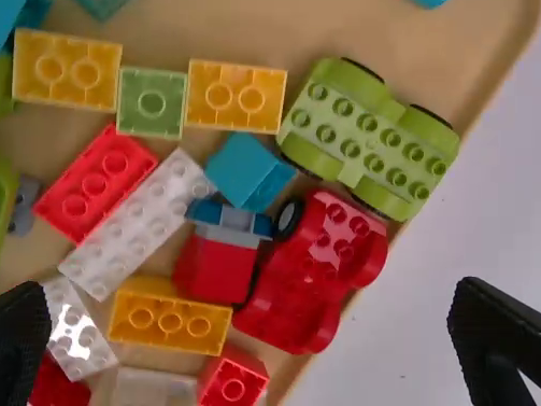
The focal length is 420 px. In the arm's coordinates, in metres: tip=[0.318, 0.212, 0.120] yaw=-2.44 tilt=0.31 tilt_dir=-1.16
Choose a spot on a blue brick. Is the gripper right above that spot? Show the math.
Blue brick: pixel (245, 171)
Where the gripper would land: (228, 179)
Offset right in the picture: about 0.009 m
Offset up in the picture: about 0.004 m
Picture right, in the arm's axes = (cos(yaw), sin(yaw)) = (cos(-2.44), sin(-2.44)) = (-0.764, -0.645)
Picture up, in the arm's axes = (-sin(yaw), cos(yaw)) = (0.645, -0.764)
Move = offset right * picture right + offset up * picture up = 0.009 * (-0.764, -0.645) + 0.004 * (0.645, -0.764) = (-0.004, -0.009) m
New position = tip + move = (0.318, 0.212) + (-0.004, -0.009) = (0.314, 0.203) m
Length of the move = sqrt((-0.004)^2 + (-0.009)^2) = 0.010 m
Lined up (within 0.02 m)? 0.010 < 0.02, so yes
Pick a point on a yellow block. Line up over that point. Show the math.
Yellow block: pixel (59, 69)
Where the gripper would land: (228, 179)
Offset right in the picture: about -0.078 m
Offset up in the picture: about 0.056 m
Picture right, in the arm's axes = (cos(yaw), sin(yaw)) = (cos(-2.44), sin(-2.44)) = (-0.764, -0.645)
Picture up, in the arm's axes = (-sin(yaw), cos(yaw)) = (0.645, -0.764)
Move = offset right * picture right + offset up * picture up = -0.078 * (-0.764, -0.645) + 0.056 * (0.645, -0.764) = (0.096, 0.008) m
New position = tip + move = (0.318, 0.212) + (0.096, 0.008) = (0.414, 0.220) m
Length of the move = sqrt(0.096^2 + 0.008^2) = 0.096 m
Lined up before the move (within 0.02 m)? 0.096 >= 0.02, so no
